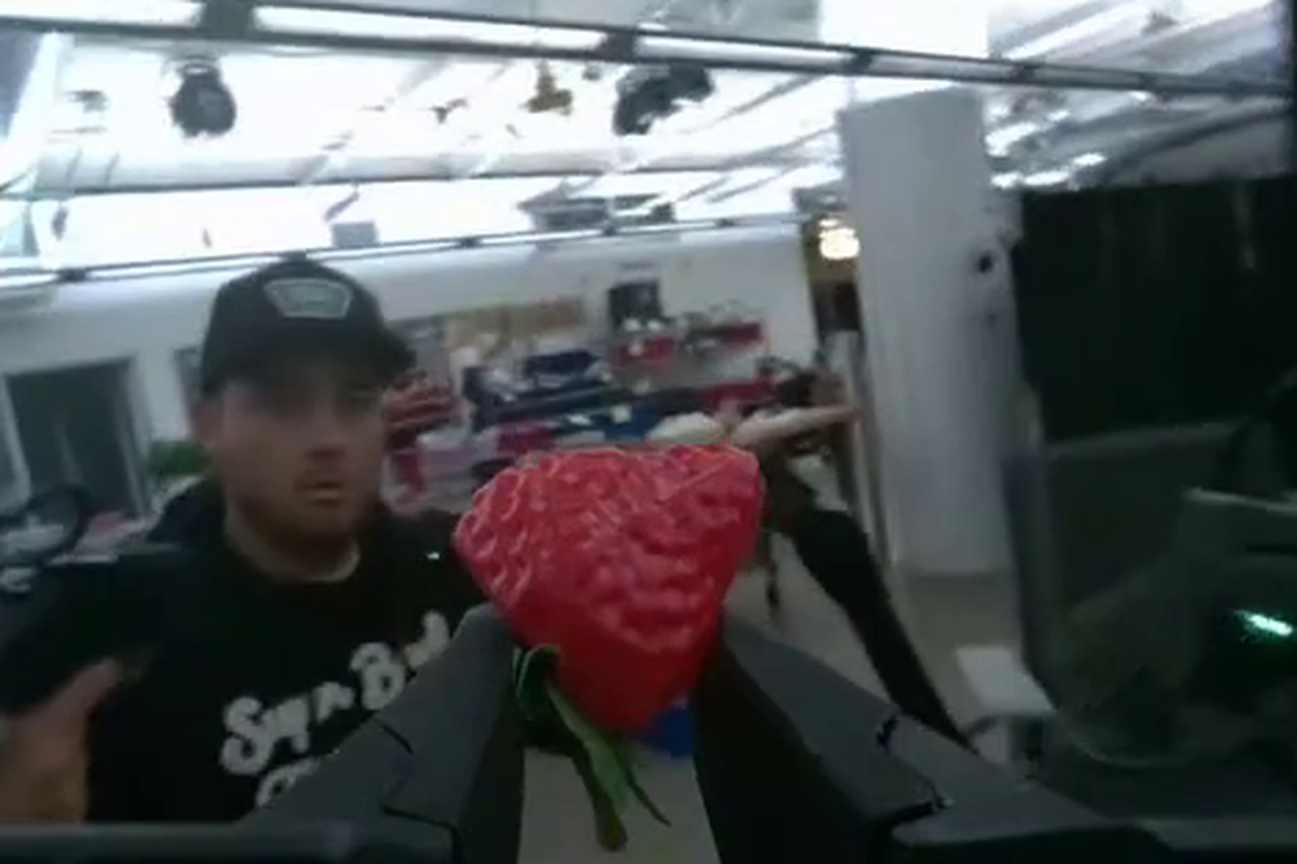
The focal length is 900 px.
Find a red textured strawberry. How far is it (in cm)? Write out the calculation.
Location: (605, 534)
Edges: (456, 542), (703, 659)
Apparent size = √((703 - 456)² + (659 - 542)²) = 273 px
Physical size ≈ 3.1 cm
Depth = focal length × physical size / apparent size = 900 × 3.1 / 273 = 10.2 cm
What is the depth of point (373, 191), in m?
4.48
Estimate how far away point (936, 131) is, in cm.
378.3
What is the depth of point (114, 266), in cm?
434.8
